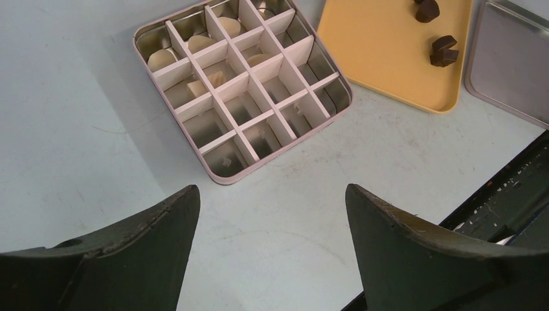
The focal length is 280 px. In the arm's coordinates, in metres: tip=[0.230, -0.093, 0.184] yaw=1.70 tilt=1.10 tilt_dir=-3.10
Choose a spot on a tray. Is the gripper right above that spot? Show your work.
Tray: at (271, 120)
Going straight down, the gripper lands at: (248, 203)
Error right in the picture ≈ 0.022 m
Error up in the picture ≈ 0.090 m
Picture right, in the arm's axes = (cos(yaw), sin(yaw)) = (cos(1.70), sin(1.70)) = (-0.129, 0.992)
Picture up, in the arm's axes = (-sin(yaw), cos(yaw)) = (-0.992, -0.129)
Move = error right × picture right + error up × picture up = 0.022 × (-0.129, 0.992) + 0.090 × (-0.992, -0.129) = (-0.092, 0.010) m
Target = tip + move = (0.230, -0.093) + (-0.092, 0.010) = (0.138, -0.083) m
Distance to move = √((-0.092)² + 0.010²) = 0.093 m
Lined up (within 0.02 m)? 0.093 ≥ 0.02, so no
